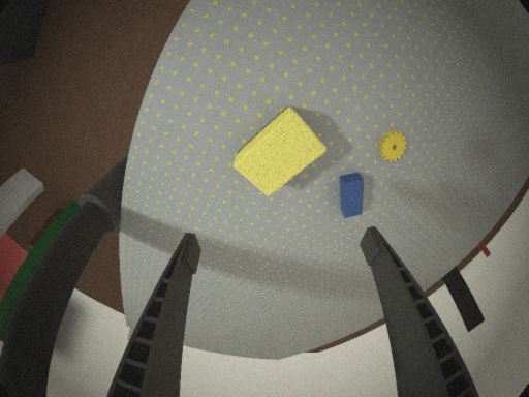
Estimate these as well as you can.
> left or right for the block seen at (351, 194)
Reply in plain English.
My answer: right.
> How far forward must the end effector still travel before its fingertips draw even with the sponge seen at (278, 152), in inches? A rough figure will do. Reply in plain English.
Close to 5 in.
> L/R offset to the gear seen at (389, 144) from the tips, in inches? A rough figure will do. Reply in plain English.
Approximately 6 in to the right.
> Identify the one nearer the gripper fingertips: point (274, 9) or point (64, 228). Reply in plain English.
Point (274, 9), it's closer.
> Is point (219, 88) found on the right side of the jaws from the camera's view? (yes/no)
no
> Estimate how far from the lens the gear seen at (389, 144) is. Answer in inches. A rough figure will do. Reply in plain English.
About 9 in.
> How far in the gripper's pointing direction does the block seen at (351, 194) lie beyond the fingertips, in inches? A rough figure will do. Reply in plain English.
Around 5 in forward.
